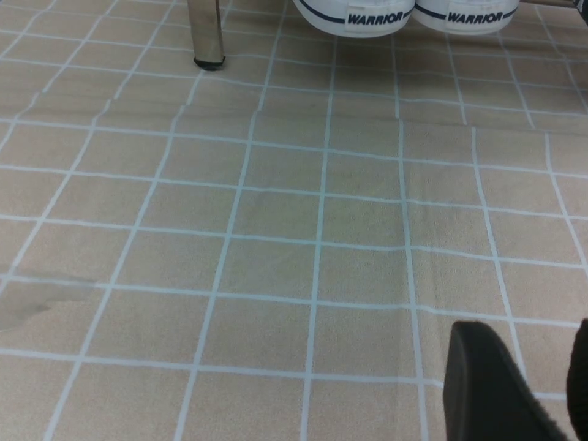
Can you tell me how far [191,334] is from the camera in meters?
0.278

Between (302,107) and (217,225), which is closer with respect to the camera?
(217,225)

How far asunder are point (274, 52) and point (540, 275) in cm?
31.2

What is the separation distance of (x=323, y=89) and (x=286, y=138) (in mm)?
80

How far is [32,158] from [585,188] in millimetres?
374

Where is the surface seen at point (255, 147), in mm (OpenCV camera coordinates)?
(-28, -53, 399)

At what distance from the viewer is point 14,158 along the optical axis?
37.5 cm

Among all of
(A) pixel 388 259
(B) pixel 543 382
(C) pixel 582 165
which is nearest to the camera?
(B) pixel 543 382

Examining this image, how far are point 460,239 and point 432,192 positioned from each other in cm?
4.6

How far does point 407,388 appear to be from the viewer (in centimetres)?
25.9

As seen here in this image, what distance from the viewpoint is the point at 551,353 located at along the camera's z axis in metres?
0.275

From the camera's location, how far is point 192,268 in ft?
1.018

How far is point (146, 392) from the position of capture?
0.833ft

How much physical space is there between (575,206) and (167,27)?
1.292ft

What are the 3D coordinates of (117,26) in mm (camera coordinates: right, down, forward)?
(-164, -182, 530)

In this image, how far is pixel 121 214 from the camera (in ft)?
1.118

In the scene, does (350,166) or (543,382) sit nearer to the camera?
(543,382)

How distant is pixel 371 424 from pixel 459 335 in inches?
6.15

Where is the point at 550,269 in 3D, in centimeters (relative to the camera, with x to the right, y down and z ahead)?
(15.0, 2.9, 31.8)

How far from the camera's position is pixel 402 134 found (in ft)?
1.374

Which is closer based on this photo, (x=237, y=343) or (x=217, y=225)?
(x=237, y=343)

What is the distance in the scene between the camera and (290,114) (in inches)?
17.01

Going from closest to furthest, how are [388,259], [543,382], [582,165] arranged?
1. [543,382]
2. [388,259]
3. [582,165]
